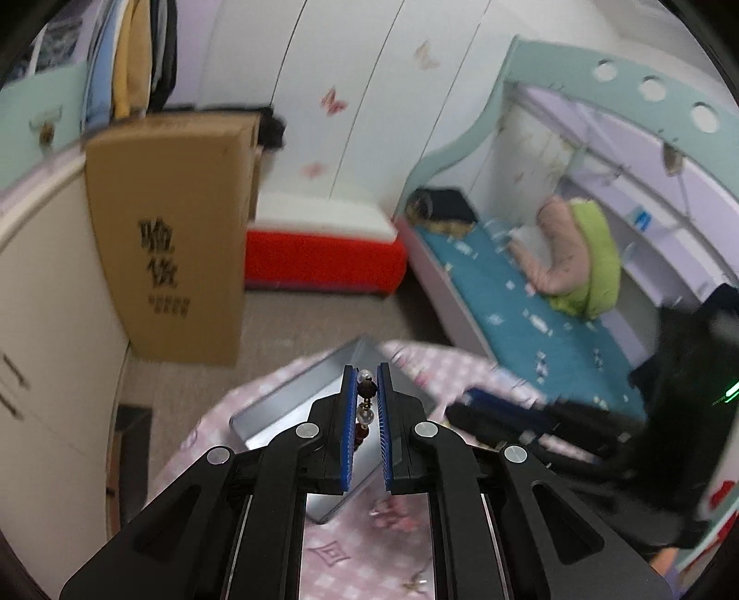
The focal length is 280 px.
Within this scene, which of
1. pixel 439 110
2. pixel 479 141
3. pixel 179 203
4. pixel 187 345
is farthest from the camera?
pixel 479 141

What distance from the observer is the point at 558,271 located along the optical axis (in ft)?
3.96

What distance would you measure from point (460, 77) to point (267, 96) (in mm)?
945

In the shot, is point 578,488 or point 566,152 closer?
point 578,488

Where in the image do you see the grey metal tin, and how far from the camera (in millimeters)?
[273, 411], 202 millimeters

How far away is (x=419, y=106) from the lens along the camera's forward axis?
1142 millimetres

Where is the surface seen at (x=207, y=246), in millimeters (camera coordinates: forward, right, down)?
(662, -415, -161)

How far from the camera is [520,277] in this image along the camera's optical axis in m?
1.35

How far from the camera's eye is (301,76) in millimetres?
922

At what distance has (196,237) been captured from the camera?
632 mm

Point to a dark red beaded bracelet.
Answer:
[366, 406]

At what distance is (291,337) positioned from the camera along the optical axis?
1215mm

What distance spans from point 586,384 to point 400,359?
1.07 metres

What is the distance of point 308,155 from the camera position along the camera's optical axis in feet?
4.00

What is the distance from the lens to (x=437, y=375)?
0.34 meters

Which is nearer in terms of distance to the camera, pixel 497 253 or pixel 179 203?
pixel 179 203

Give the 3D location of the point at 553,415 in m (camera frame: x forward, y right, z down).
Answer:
(0.132, 0.110, 0.063)

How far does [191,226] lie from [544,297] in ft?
5.12

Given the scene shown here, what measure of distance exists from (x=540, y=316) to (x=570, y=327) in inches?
9.42
